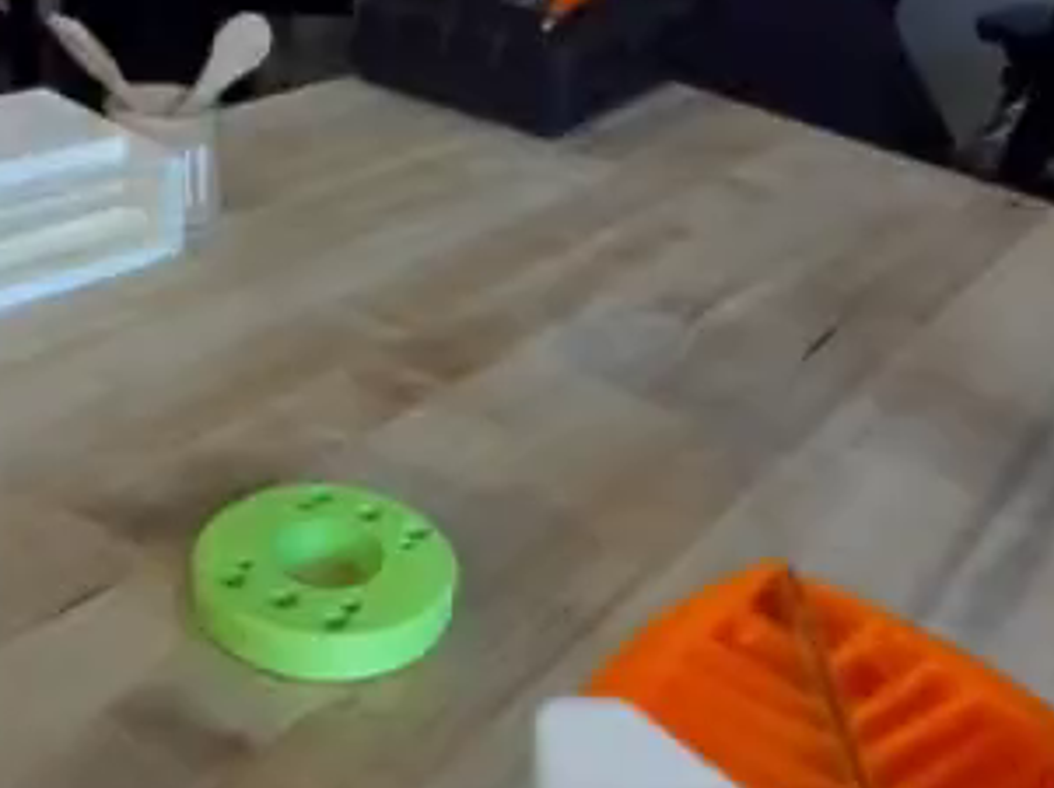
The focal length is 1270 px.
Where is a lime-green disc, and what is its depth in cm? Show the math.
Pixel: (320, 558)
Opposite edges: (190, 581), (456, 581)
Span in pixels = 456 - 190 = 266 px
True span ≈ 8.9 cm
Depth = focal length · true span / span in pixels = 1270 · 8.9 / 266 = 42.5 cm
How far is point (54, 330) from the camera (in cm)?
57.8
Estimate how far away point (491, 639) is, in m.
0.445
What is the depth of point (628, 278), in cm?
70.4
